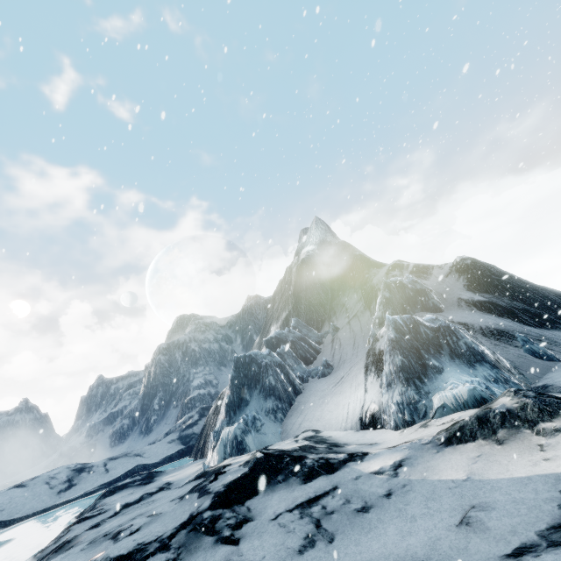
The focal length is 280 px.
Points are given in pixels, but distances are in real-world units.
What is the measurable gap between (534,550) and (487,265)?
2912 cm

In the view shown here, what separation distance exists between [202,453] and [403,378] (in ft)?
60.7

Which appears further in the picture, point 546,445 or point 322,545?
point 546,445

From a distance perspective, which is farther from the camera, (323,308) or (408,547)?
(323,308)

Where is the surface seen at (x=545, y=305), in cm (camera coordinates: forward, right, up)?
(2261, 2137, -201)

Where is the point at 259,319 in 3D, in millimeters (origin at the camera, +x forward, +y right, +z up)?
(77688, -5948, -10803)

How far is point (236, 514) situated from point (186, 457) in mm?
27116

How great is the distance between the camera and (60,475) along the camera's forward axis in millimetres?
30609

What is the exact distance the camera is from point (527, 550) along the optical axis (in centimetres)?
413

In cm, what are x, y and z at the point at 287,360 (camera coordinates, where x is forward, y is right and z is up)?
(2845, 67, -814)

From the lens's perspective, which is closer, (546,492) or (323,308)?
(546,492)

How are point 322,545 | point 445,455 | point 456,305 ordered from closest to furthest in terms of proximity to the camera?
1. point 322,545
2. point 445,455
3. point 456,305

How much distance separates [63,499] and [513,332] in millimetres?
42101

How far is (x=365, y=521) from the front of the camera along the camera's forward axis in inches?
256

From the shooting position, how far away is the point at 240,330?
78812mm

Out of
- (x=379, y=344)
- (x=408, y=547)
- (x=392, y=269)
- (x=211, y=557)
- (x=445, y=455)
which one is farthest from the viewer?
(x=392, y=269)

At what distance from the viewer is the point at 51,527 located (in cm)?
1884

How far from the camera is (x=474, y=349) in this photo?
15.6 meters

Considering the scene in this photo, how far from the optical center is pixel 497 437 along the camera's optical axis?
786 centimetres

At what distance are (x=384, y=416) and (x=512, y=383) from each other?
20.5ft

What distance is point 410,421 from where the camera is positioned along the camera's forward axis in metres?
13.2

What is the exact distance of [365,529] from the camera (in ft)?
20.6

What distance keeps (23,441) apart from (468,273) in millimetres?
100740
